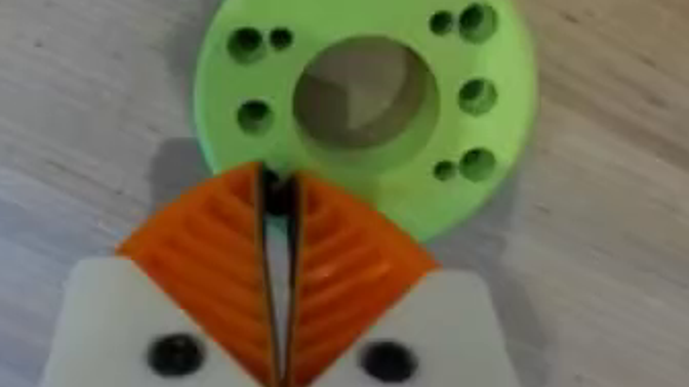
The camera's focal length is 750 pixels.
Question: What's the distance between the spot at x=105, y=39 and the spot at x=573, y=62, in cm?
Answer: Taking depth into account, the spot at x=105, y=39 and the spot at x=573, y=62 are 13.0 cm apart.

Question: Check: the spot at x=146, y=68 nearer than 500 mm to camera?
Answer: yes

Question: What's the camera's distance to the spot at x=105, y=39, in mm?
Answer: The distance between the lens and the spot at x=105, y=39 is 199 mm.

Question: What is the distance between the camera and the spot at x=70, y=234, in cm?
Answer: The spot at x=70, y=234 lies at roughly 22.3 cm from the camera.

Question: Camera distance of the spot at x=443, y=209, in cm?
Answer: Relative to the camera, the spot at x=443, y=209 sits at a depth of 20.9 cm.

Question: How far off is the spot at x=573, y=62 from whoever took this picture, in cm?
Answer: Looking through the camera, the spot at x=573, y=62 is about 21.6 cm away.

